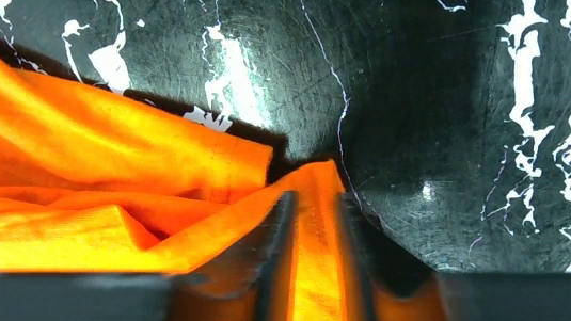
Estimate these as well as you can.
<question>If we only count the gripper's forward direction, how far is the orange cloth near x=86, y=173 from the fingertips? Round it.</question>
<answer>0.02 metres.</answer>
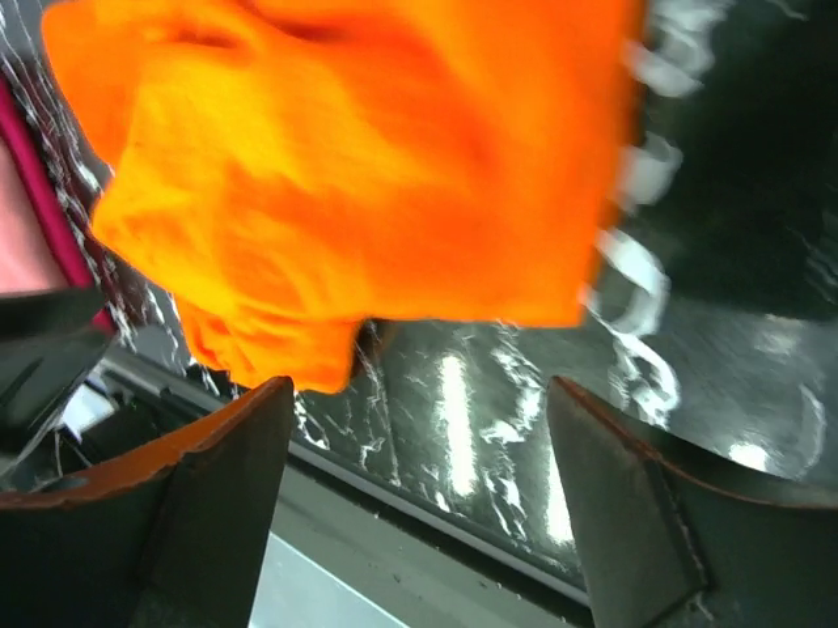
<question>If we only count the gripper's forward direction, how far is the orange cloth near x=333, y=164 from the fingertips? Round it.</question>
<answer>0.06 metres.</answer>
